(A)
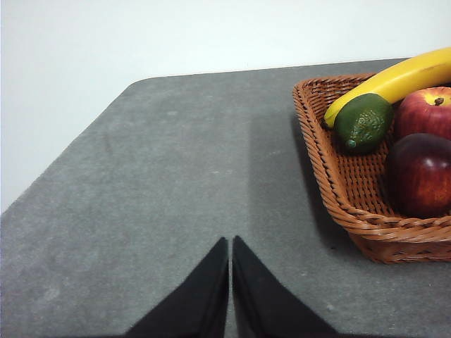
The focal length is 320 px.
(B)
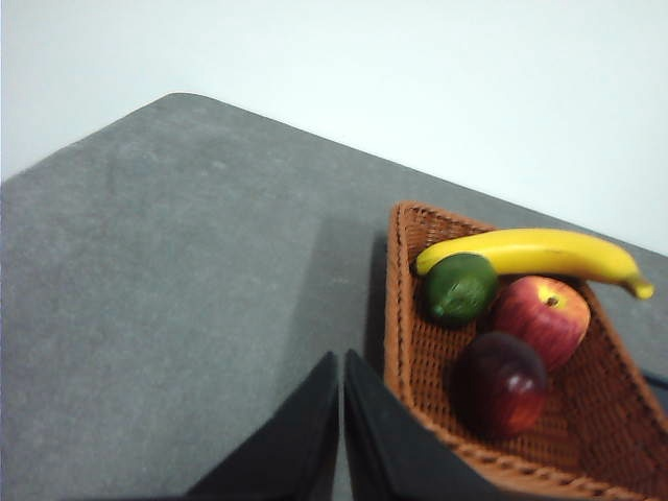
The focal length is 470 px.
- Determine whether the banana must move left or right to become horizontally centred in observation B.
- left
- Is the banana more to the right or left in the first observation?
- right
